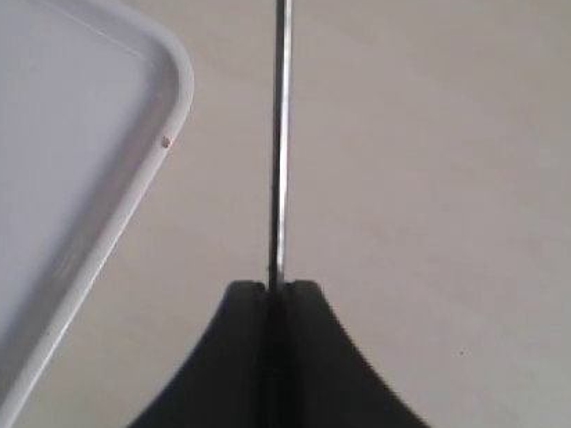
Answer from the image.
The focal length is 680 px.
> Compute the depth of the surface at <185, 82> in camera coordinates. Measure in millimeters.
I'd estimate 264 millimeters.
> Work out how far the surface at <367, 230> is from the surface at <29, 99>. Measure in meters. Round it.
Estimated: 0.14 meters.
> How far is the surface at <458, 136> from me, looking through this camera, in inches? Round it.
Approximately 11 inches.
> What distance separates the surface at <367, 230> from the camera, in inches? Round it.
Depth: 11 inches.
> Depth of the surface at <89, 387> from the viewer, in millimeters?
Roughly 254 millimeters from the viewpoint.
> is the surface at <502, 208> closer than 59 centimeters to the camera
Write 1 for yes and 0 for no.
1
